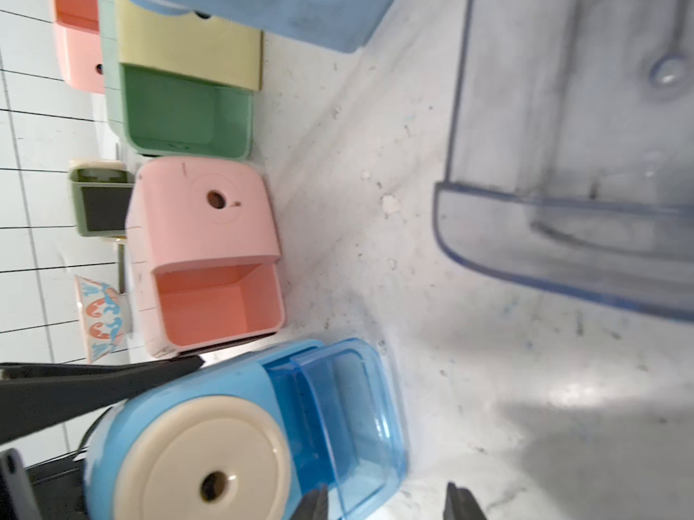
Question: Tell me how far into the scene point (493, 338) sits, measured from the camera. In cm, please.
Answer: 10.0 cm

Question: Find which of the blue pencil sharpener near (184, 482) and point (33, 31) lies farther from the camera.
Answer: point (33, 31)

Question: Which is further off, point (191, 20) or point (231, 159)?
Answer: point (231, 159)

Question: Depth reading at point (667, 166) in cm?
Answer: 6.7 cm

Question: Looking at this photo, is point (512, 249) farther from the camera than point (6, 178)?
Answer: no

